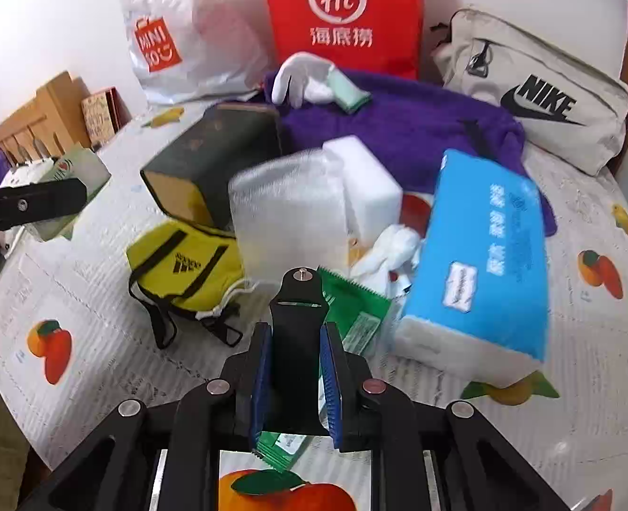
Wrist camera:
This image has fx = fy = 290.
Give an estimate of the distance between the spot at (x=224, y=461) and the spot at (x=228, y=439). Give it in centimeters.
10.8 centimeters
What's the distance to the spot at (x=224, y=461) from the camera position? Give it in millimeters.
The depth is 135 millimeters.
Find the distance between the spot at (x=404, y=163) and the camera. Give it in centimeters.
Depth: 24.1 centimeters.
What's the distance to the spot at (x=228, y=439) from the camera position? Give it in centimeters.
I'd estimate 6.3 centimeters.
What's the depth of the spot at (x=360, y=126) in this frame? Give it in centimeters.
Around 32.4 centimeters.
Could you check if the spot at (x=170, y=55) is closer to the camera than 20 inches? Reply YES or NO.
YES
